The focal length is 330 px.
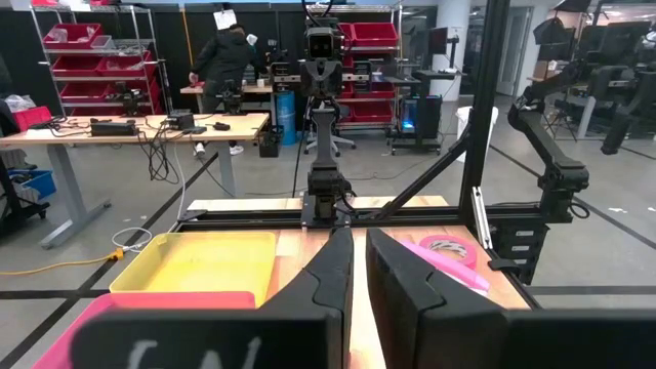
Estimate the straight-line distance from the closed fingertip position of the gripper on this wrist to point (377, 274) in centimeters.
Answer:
2.3

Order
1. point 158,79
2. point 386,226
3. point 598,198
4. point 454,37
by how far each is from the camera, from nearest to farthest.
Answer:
1. point 386,226
2. point 598,198
3. point 454,37
4. point 158,79

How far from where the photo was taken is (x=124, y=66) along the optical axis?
380.5 centimetres

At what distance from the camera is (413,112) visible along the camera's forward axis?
3861mm

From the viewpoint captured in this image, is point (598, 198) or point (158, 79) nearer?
point (598, 198)

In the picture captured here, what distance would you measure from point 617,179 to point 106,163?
551.1 cm

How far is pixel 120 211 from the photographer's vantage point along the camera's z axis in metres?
2.79

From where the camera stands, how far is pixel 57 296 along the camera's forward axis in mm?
1873

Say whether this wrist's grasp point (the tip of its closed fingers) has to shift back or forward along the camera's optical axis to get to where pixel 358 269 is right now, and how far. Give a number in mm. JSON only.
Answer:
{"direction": "forward", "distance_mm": 577}

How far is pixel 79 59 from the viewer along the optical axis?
3.80 meters

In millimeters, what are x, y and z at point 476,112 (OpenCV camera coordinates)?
(326, -169, 741)

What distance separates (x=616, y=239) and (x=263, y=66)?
3724 mm

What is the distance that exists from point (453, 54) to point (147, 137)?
3.05 metres

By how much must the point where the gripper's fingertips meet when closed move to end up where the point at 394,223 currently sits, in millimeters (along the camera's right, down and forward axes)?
(150, 73, 732)

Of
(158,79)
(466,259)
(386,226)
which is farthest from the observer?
(158,79)

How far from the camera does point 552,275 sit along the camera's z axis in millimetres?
1948

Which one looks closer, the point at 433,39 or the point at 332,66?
the point at 332,66

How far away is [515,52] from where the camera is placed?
5.08 m

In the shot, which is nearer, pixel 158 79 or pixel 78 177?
pixel 78 177

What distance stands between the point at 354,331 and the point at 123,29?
4.62 meters

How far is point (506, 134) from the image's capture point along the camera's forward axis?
15.019ft

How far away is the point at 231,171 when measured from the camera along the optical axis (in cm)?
258.5

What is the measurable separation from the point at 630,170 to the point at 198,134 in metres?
4.24

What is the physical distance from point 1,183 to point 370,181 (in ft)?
9.40

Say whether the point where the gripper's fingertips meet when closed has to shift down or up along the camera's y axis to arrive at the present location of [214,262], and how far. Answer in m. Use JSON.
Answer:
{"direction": "down", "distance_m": 0.142}

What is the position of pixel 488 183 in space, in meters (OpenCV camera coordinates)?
(1.492, -0.035, 3.128)

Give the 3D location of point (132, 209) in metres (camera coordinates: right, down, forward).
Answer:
(-1.696, 0.187, 2.821)
